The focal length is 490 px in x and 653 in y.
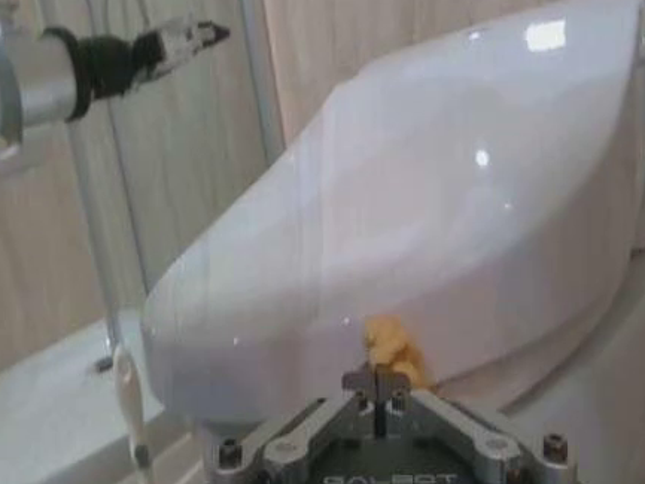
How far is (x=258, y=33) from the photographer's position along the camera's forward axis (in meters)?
1.108

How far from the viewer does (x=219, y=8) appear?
3.704 feet

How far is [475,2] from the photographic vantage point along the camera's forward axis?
2.780 feet

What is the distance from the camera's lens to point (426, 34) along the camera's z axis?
0.906m

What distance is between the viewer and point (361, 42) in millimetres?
988

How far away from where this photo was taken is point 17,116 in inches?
16.94

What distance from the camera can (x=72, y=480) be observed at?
76.4cm

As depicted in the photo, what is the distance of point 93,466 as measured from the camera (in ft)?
2.552

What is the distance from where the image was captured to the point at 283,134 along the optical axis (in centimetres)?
112.4
